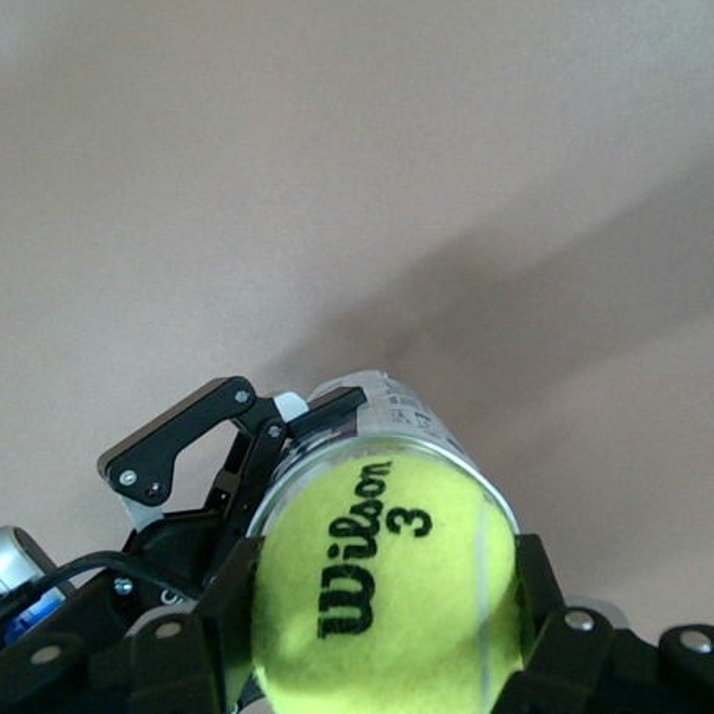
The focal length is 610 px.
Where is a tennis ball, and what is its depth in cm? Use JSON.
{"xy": [382, 587], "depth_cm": 12.1}
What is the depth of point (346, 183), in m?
0.358
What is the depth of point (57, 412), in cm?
44.0
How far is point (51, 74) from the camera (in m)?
0.365
